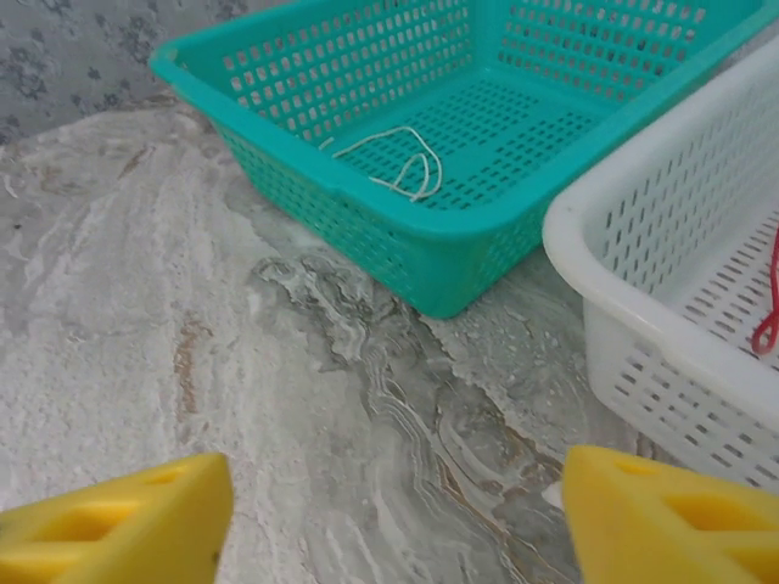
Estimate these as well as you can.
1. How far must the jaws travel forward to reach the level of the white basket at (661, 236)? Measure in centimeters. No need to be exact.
16 cm
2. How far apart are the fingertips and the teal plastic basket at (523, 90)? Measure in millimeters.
448 mm
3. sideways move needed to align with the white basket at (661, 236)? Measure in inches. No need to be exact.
5 in to the right
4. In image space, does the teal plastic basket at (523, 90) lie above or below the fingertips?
above
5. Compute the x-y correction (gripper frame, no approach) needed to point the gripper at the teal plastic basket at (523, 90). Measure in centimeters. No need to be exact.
13 cm to the right and 5 cm up
